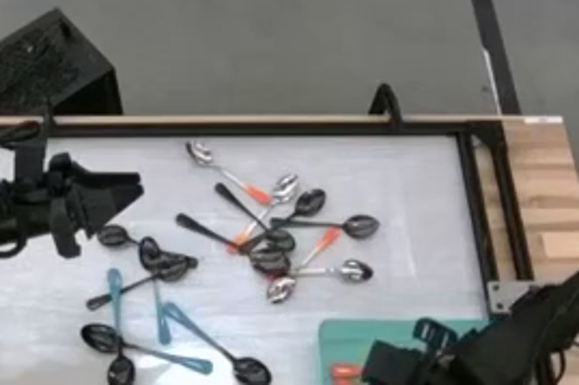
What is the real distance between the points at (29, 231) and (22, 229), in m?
0.008
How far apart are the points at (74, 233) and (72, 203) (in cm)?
4.5
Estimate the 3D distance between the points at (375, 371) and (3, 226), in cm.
46.8
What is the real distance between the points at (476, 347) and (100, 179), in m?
0.44
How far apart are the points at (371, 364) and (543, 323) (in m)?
0.22
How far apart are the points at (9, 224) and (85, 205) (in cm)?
8.1
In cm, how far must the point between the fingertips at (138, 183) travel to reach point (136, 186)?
2.2
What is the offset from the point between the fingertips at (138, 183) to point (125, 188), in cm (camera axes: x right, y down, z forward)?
-1.1, 0.6, -2.7
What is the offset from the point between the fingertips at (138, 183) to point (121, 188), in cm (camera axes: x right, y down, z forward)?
-1.6, 0.6, -2.9
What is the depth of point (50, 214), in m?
0.66
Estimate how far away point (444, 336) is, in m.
0.88
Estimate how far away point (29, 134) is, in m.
0.72
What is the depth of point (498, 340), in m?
0.69
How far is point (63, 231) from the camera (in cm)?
66.5
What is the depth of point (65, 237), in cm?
66.7
